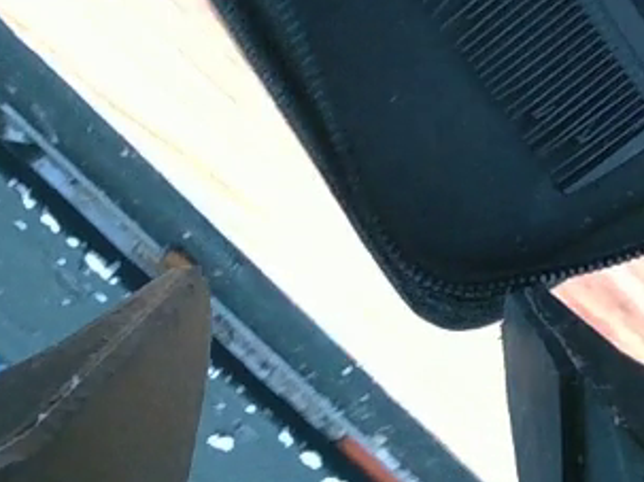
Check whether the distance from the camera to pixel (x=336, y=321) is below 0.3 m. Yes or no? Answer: yes
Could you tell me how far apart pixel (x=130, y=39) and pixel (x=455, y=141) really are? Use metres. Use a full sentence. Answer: Going straight from pixel (x=130, y=39) to pixel (x=455, y=141) covers 0.087 m.
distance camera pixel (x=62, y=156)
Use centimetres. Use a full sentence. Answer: Seen from the camera, pixel (x=62, y=156) lies at a depth of 24.2 cm.
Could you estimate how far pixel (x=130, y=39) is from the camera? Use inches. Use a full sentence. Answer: The estimated depth of pixel (x=130, y=39) from the camera is 8.3 in.
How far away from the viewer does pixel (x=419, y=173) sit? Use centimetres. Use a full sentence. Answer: From the lens, pixel (x=419, y=173) is about 16.8 cm away.
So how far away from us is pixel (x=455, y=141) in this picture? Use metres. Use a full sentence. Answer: From where the picture was taken, pixel (x=455, y=141) is about 0.166 m away.
